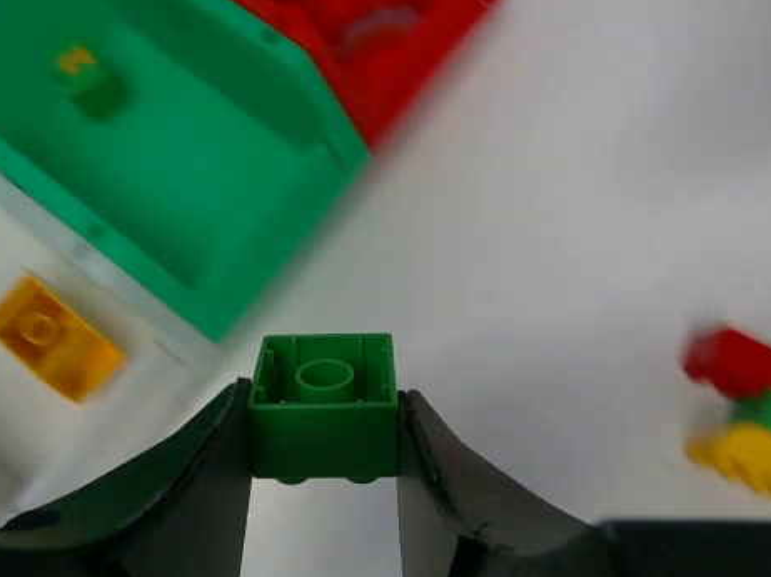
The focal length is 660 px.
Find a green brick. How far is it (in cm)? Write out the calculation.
Position in the image: (326, 396)
Opposite edges: (249, 409), (398, 407)
Size in pixels = √((398 - 249)² + (409 - 407)²) = 149 px
True size ≈ 3.0 cm
Depth = focal length · true size / size in pixels = 660 · 3.0 / 149 = 13.3 cm
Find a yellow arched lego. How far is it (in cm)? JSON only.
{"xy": [748, 454], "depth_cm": 29.9}
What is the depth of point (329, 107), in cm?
29.8
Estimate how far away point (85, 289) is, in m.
0.335
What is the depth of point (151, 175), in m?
0.348
